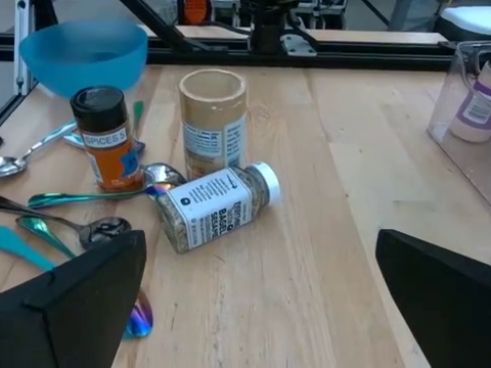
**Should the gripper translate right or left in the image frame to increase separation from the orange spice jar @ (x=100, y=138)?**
right

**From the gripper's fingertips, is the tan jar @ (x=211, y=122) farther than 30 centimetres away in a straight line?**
No

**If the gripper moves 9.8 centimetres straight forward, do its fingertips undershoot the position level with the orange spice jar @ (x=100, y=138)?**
Yes

